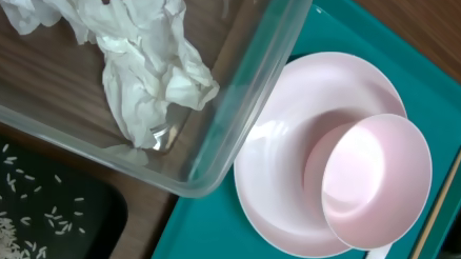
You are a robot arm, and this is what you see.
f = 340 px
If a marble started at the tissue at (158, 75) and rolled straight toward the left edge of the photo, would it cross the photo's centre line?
no

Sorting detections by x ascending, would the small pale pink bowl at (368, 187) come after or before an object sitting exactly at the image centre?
after

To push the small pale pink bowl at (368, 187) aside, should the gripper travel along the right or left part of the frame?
right

